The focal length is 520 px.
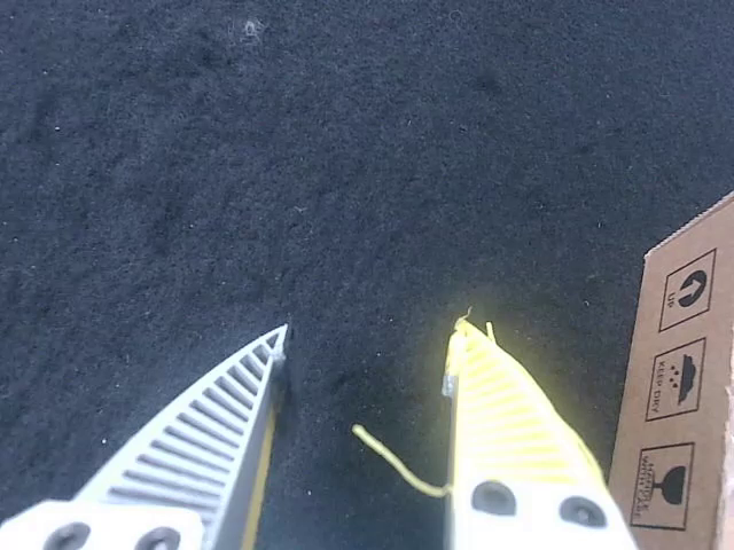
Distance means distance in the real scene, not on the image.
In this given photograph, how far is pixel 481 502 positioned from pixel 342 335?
9.5 centimetres

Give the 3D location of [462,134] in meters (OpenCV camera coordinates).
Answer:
(0.045, -0.055, 0.214)

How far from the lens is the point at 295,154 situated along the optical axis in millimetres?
198

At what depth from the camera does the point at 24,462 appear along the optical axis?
0.475 feet

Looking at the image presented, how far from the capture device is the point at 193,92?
202 millimetres

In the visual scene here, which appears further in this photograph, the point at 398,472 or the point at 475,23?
the point at 475,23

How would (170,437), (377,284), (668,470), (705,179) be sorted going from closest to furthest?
(170,437) → (668,470) → (377,284) → (705,179)

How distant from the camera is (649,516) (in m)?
0.142

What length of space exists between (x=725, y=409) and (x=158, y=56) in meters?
0.221

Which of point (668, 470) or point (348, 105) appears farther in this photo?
point (348, 105)

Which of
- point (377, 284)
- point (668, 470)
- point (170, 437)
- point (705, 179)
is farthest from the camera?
point (705, 179)

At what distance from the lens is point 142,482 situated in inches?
3.21

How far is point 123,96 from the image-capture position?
0.196 meters

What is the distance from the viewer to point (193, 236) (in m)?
0.178

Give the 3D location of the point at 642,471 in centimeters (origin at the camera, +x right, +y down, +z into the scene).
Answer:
(8.4, 5.9, 15.3)

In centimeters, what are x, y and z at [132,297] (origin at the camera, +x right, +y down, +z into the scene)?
(-7.1, 0.9, 16.7)

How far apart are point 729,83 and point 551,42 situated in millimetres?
93

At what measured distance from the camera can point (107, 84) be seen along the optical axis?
0.649 feet

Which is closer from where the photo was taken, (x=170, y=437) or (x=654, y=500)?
(x=170, y=437)

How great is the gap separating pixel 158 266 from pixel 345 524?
9.9 cm

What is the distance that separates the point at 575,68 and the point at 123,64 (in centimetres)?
19.4

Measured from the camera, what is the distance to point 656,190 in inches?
8.58

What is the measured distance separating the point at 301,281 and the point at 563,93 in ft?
0.486
